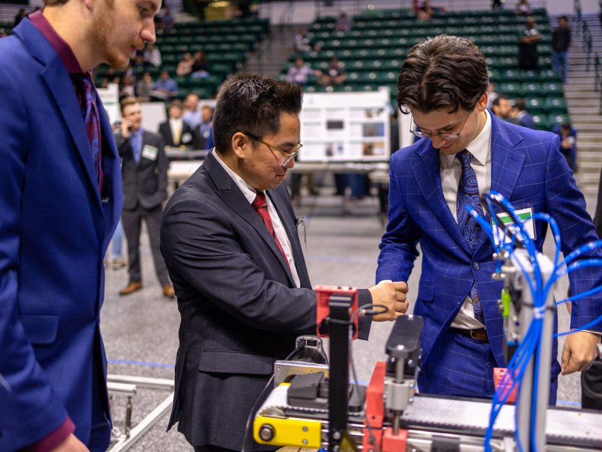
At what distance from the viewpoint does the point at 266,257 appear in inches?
58.5

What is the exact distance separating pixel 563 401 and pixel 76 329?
2.64m

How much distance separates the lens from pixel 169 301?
4.85 m

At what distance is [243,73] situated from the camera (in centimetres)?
159

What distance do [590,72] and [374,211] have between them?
18.5 ft

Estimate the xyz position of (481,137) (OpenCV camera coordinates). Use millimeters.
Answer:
(460, -225, 1474)

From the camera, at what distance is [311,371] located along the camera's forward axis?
3.88 ft

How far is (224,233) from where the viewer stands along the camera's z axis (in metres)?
1.40

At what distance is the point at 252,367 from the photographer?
142 centimetres

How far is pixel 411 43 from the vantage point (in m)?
13.2

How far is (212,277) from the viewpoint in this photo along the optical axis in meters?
1.36

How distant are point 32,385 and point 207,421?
0.58 meters

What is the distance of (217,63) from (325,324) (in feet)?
46.6

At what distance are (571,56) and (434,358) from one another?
41.7ft

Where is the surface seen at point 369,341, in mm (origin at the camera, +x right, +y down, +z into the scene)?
(444, 741, 3743)

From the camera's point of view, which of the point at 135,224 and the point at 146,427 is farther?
the point at 135,224

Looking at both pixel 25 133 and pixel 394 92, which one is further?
pixel 394 92

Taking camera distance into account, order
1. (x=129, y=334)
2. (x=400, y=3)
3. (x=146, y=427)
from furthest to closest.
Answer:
(x=400, y=3) > (x=129, y=334) > (x=146, y=427)

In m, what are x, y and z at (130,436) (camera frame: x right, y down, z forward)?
(-0.69, 0.85, 2.36)

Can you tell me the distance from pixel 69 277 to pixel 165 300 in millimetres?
3946

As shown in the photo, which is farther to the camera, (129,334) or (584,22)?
(584,22)

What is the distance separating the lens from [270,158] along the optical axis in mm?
1528

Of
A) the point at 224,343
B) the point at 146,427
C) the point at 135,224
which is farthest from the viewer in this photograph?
the point at 135,224
